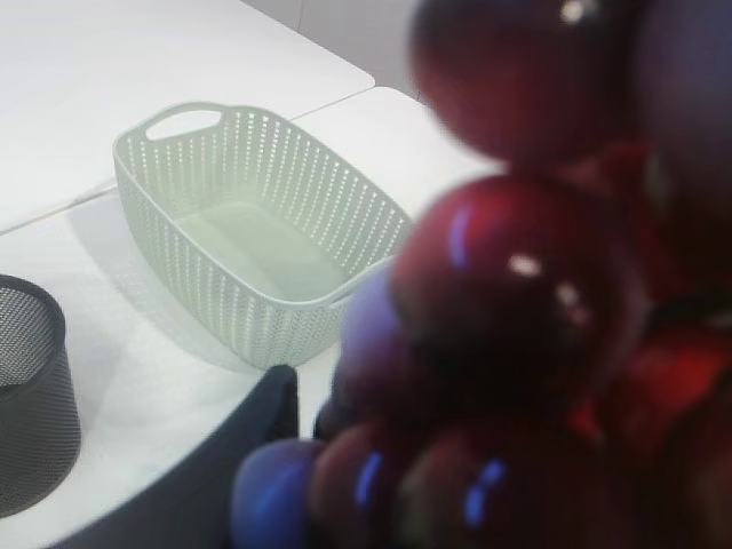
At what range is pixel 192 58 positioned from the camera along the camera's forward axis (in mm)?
712

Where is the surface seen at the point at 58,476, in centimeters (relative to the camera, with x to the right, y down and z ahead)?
(-16.9, 12.1, 31.2)

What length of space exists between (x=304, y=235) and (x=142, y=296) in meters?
0.149

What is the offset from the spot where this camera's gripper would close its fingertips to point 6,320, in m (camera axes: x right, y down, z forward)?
(-0.192, 0.003, 0.178)

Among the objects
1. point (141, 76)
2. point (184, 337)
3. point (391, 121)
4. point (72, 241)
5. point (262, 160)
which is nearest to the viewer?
point (184, 337)

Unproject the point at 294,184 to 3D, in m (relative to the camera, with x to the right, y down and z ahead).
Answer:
(-0.064, -0.063, 0.499)

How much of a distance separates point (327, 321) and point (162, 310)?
13.4cm

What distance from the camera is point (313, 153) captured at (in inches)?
18.75

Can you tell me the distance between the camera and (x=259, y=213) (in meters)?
0.520

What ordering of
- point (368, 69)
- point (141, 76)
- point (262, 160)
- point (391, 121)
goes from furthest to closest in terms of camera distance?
1. point (368, 69)
2. point (391, 121)
3. point (141, 76)
4. point (262, 160)

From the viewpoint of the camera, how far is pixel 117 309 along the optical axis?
0.409m

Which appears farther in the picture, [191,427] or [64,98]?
[64,98]

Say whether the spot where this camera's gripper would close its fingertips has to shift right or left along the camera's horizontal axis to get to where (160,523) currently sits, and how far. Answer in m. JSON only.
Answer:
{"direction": "left", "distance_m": 0.026}

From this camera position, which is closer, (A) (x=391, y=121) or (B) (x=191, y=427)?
(B) (x=191, y=427)

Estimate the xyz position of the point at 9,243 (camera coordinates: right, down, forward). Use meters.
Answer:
(-0.270, -0.009, 0.430)

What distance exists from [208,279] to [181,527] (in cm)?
30.0

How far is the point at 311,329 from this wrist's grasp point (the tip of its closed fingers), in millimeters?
247

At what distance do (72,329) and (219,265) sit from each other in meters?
0.131

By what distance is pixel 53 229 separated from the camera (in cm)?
45.1

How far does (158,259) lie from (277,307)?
12.2 centimetres

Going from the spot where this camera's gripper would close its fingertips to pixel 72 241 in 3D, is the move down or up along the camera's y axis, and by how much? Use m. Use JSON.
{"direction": "up", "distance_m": 0.042}

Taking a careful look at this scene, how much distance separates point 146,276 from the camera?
438 mm

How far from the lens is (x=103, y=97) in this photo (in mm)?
600

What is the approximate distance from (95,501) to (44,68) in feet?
1.621

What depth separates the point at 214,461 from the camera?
0.267ft

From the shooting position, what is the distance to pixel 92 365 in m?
0.372

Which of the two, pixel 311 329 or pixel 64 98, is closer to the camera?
pixel 311 329
